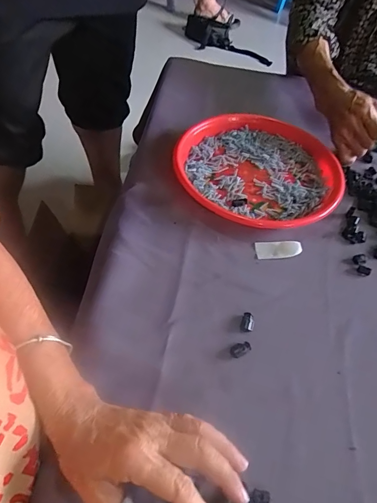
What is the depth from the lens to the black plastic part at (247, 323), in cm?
40.2
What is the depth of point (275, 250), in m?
0.464
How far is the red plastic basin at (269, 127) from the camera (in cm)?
55.0
